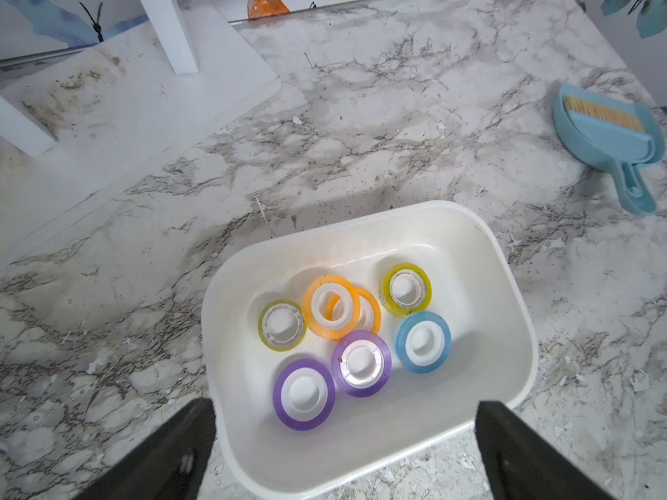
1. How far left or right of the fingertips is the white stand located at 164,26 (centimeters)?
16.4 cm to the left
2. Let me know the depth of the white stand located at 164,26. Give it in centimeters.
25.5 cm
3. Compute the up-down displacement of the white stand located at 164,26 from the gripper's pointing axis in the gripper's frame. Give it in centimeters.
14.7 cm up
